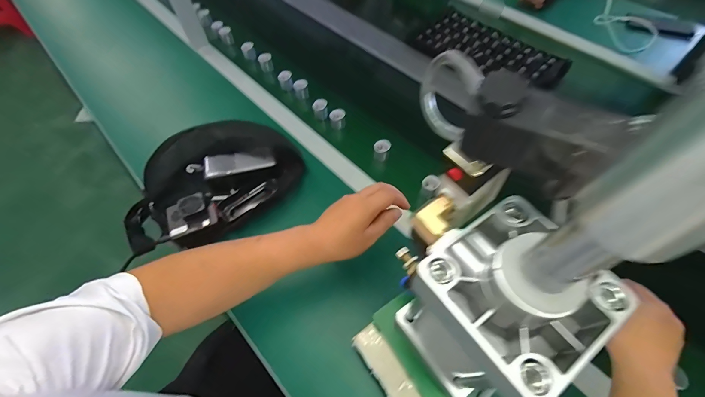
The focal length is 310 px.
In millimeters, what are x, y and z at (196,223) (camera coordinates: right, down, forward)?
(-263, 42, 530)

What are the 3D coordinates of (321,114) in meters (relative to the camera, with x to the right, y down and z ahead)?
(-0.069, -0.189, 0.710)

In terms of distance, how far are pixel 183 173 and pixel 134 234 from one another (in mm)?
136

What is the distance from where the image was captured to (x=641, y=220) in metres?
0.081

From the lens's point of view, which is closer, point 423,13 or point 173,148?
point 173,148

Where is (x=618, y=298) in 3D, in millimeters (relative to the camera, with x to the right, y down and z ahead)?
(124, 47, 146)

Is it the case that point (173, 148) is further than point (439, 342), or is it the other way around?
point (173, 148)

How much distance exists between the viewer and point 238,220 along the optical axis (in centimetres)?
54.2

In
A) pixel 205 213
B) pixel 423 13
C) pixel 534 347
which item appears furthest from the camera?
pixel 423 13

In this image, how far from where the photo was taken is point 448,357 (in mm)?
234

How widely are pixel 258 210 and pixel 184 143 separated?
0.204 meters

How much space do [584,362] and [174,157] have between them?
2.142 feet

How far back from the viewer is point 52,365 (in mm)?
237

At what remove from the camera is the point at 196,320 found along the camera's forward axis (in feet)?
1.287

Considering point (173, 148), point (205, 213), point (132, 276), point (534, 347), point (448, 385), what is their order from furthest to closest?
point (173, 148)
point (205, 213)
point (132, 276)
point (448, 385)
point (534, 347)

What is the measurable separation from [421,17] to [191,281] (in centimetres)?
140.1

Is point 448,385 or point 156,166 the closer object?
point 448,385

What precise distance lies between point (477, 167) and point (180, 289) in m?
0.345

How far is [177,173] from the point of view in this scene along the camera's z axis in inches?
23.26

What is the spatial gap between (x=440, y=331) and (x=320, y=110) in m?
0.572

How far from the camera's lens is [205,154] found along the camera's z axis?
598 mm

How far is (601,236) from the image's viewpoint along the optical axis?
90mm

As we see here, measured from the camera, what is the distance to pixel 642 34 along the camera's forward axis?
2.871 feet
